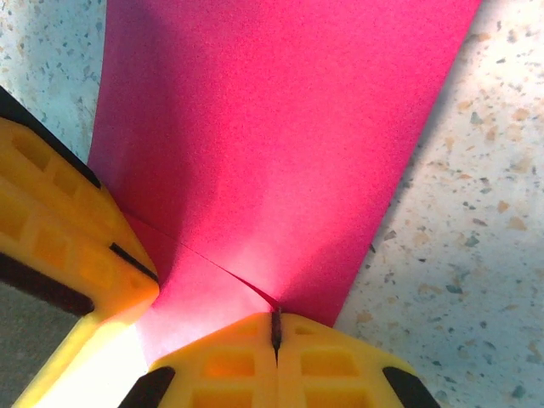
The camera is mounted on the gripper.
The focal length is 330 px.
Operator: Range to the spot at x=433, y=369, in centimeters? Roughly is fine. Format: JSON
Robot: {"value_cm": 8}
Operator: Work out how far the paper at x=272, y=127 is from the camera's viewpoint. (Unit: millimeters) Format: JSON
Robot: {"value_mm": 84}
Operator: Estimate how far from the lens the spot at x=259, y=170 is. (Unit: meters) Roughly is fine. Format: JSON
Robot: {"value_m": 0.09}
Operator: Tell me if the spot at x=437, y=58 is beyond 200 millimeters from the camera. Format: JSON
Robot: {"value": false}
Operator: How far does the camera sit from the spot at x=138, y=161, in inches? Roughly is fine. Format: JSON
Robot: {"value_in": 4}
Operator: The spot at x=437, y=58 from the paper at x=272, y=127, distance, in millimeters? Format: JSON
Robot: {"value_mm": 39}
